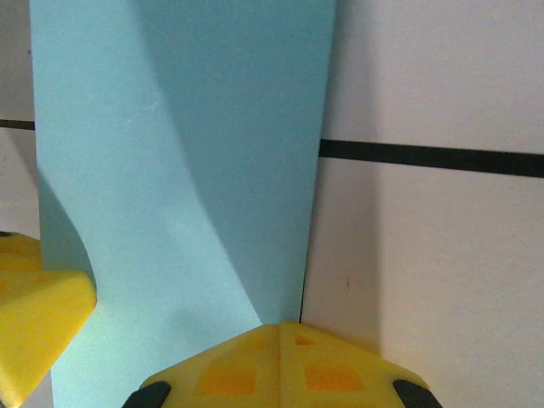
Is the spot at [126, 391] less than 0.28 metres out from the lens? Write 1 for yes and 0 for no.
1
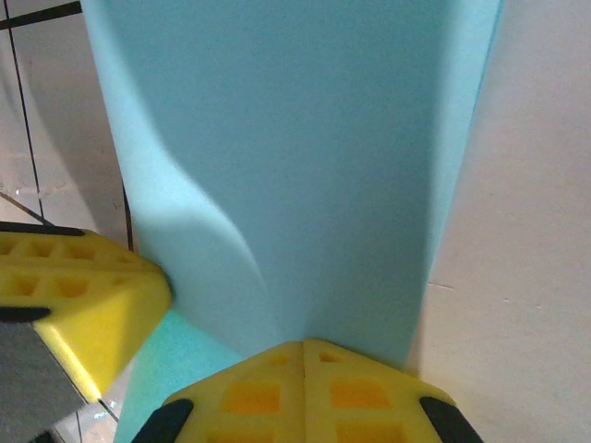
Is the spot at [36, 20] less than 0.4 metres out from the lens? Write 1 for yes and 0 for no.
1
